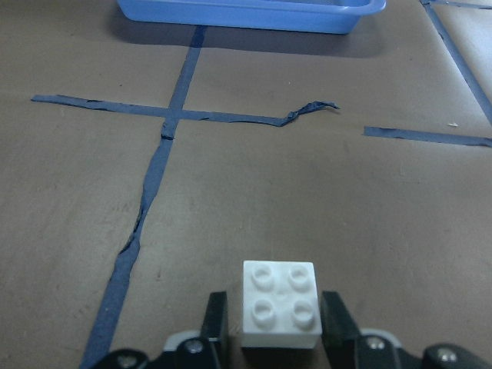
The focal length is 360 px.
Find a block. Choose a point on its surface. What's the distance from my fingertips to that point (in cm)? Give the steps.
Where the fingertips would meet: pixel (274, 315), depth ≈ 16.0 cm
Block: pixel (280, 307), depth ≈ 14.4 cm
Ahead = object depth - fingertip depth = 14.4 - 16.0 = -1.6 cm
Right of the fingertips ≈ 0.2 cm
Down from the fingertips ≈ -0.9 cm
Total distance = sqrt(ahead^2 + right^2 + down^2) = sqrt((-1.6)^2 + 0.2^2 + (-0.9)^2) = 1.8 cm
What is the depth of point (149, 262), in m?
0.177
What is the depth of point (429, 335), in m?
0.162
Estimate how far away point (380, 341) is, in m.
0.112
